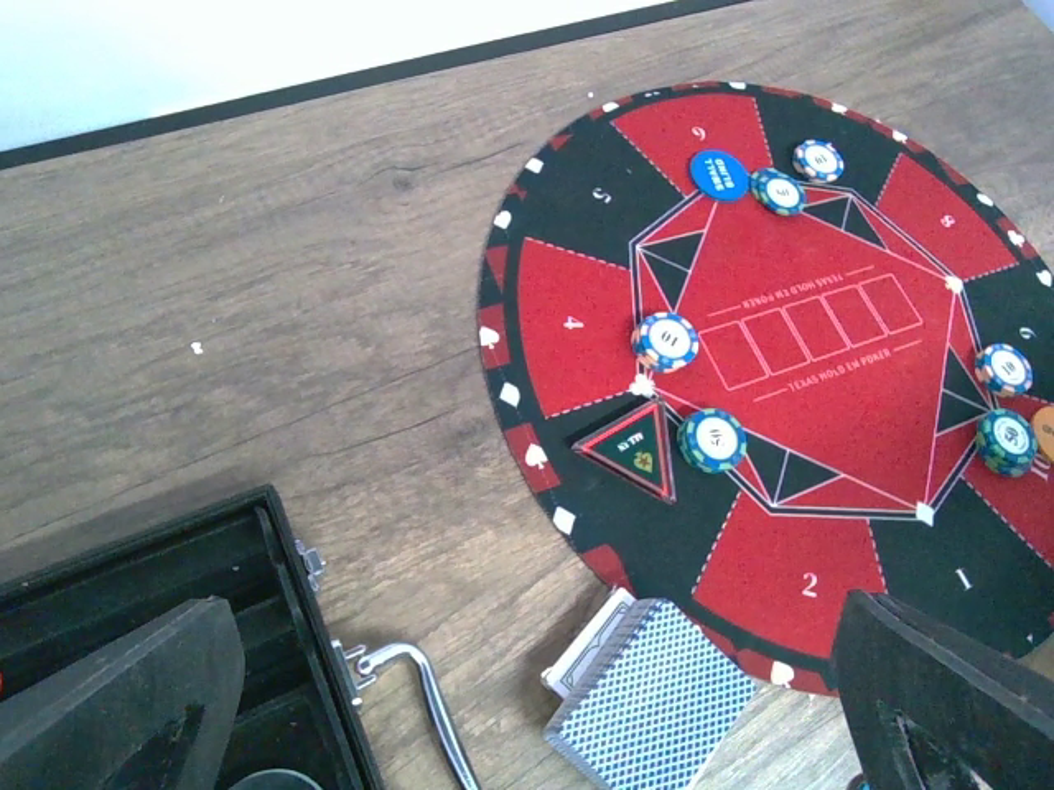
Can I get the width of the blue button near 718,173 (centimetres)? Approximately 4.9 cm
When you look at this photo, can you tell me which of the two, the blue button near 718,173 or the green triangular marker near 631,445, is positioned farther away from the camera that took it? The blue button
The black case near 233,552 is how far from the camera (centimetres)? Approximately 32.4 cm
